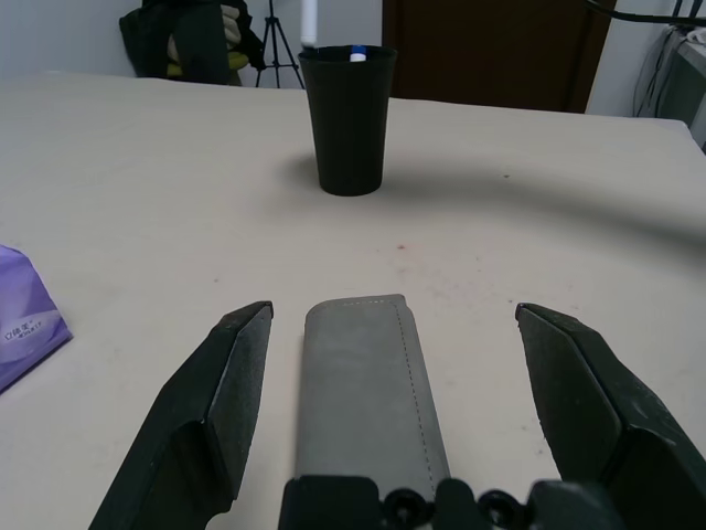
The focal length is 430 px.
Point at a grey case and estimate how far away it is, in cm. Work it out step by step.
Position in the image: (368, 424)
Endpoints: (300, 389), (432, 398)
Apparent size = sqrt((432 - 300)^2 + (398 - 389)^2) = 132 px
Actual size: about 5.8 cm
Distance = focal length * actual size / apparent size = 430 * 5.8 / 132 = 18.9 cm
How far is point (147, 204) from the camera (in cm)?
39.2
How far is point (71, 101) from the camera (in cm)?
71.5
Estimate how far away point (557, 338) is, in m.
0.10
